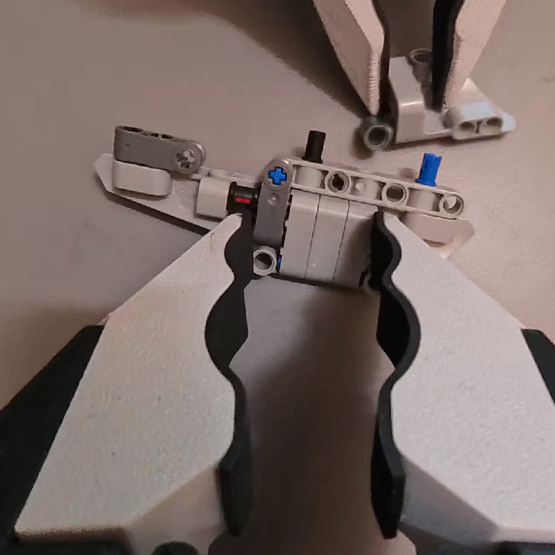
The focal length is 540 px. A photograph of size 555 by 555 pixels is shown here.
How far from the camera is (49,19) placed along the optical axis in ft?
0.54

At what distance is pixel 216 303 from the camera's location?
0.10 metres

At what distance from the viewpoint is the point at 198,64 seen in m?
0.16

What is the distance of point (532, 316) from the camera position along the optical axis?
0.15 meters

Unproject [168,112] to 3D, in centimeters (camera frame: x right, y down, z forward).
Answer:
(-3.1, -5.0, 16.1)

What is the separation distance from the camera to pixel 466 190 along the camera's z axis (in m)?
0.16

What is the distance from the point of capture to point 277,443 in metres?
0.15

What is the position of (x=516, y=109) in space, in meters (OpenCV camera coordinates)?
(0.074, -0.052, 0.157)

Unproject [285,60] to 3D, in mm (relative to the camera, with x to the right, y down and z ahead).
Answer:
(4, -66, 161)

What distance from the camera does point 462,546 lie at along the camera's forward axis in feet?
0.21

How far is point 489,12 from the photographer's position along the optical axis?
5.09 inches

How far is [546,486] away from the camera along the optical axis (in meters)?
0.07
